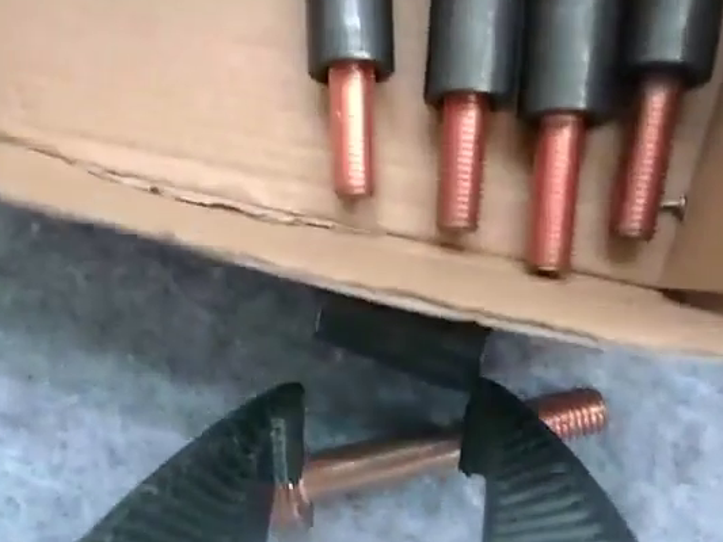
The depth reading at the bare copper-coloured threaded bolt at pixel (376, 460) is thirteen centimetres.
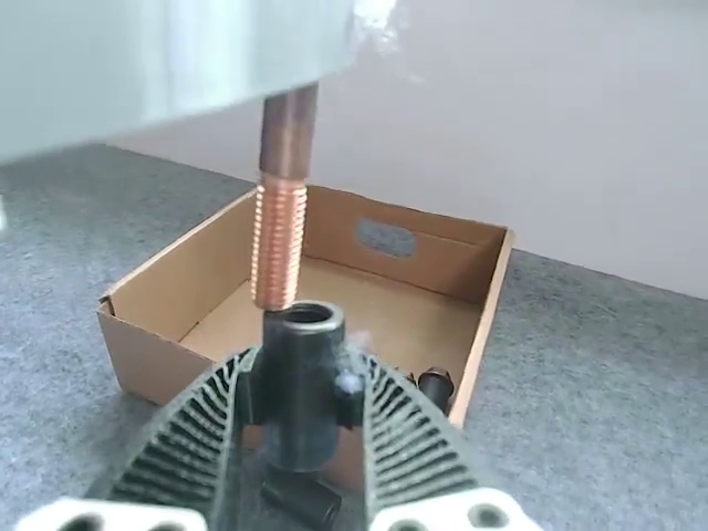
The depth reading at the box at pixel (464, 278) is thirty-eight centimetres.
